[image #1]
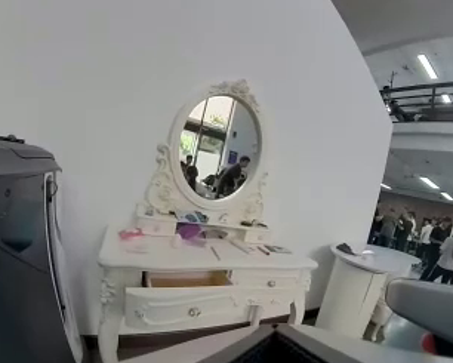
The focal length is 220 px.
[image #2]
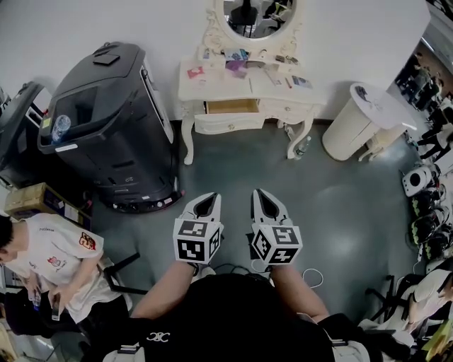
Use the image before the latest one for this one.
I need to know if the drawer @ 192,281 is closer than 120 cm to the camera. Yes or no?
yes
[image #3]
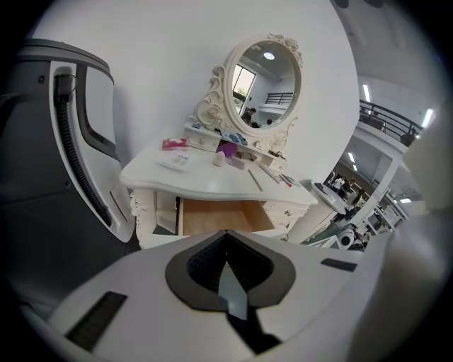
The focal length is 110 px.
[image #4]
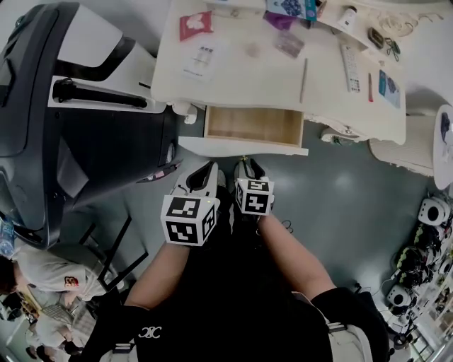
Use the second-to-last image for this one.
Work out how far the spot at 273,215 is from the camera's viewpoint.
~50.4 cm
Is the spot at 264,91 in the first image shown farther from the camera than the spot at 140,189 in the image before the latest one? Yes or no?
yes
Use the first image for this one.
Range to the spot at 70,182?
~94.6 cm
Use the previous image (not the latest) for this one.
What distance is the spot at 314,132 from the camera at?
~73.9 cm
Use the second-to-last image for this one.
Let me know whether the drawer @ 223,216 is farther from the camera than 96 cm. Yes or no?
no
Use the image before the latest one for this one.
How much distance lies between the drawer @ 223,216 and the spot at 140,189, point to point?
~29.3 cm
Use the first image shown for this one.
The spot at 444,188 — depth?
~417.1 cm
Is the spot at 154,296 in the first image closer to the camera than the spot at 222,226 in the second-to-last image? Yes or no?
no
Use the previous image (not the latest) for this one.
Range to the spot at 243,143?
~53.3 cm
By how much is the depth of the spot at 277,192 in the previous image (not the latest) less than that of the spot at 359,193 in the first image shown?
132.7 cm
